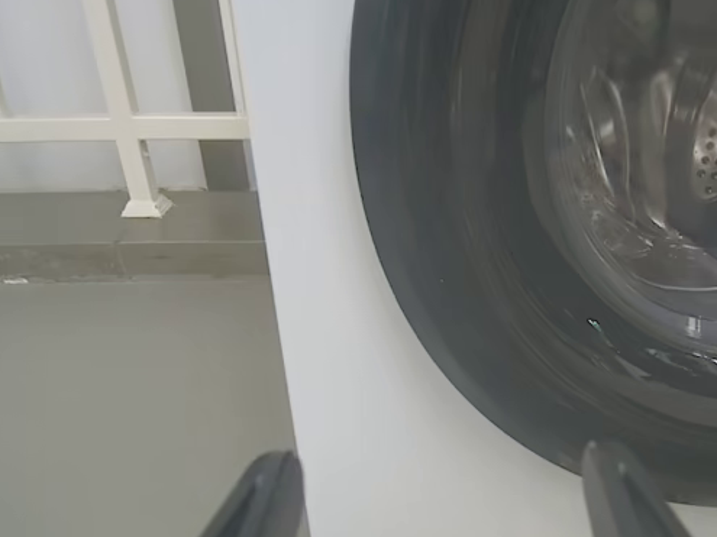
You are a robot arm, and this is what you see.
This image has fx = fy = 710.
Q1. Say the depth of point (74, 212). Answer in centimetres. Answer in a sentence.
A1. In camera coordinates, point (74, 212) has a depth of 109.6 cm.

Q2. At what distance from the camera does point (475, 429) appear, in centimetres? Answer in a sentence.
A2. The depth of point (475, 429) is 43.1 cm.

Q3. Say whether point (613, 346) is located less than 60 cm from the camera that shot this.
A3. Yes

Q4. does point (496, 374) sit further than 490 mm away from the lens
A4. No

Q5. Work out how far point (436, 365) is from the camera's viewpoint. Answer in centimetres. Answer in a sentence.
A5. The camera sees point (436, 365) at a depth of 38.5 cm.

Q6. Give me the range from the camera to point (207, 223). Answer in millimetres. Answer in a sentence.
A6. The distance between the lens and point (207, 223) is 1039 mm.

